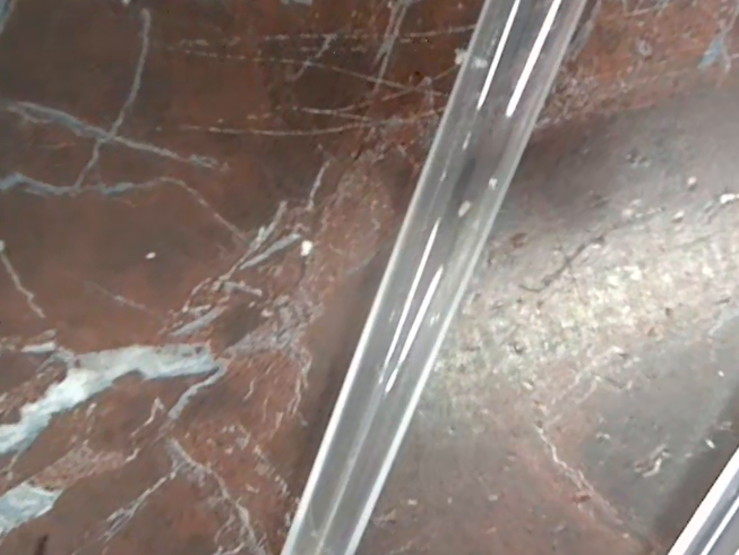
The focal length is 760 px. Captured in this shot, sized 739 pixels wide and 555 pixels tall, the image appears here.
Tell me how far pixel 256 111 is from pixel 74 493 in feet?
0.277

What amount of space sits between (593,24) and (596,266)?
43mm

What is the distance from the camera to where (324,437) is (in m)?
0.159

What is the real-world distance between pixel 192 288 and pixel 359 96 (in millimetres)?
46

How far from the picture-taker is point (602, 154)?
133 millimetres

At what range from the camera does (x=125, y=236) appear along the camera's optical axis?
5.66 inches

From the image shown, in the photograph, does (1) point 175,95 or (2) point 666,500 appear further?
(2) point 666,500

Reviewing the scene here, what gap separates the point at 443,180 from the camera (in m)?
0.136

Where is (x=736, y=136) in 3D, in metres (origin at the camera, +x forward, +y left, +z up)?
(0.130, -0.066, 0.024)

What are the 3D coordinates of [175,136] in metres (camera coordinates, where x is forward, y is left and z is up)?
(0.136, 0.033, 0.024)

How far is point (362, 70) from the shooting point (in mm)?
129

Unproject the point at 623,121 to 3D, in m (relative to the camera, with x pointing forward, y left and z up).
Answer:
(0.130, -0.045, 0.026)

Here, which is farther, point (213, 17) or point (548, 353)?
point (548, 353)

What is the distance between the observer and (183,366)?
0.154 metres

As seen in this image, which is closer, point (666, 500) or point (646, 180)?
point (646, 180)

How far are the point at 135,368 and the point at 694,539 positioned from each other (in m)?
0.121

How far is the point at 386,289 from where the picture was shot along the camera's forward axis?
146mm

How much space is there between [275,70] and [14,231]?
0.055m

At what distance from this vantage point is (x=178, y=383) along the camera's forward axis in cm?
15.6

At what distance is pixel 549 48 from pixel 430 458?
8.1 cm

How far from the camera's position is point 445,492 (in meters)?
0.164
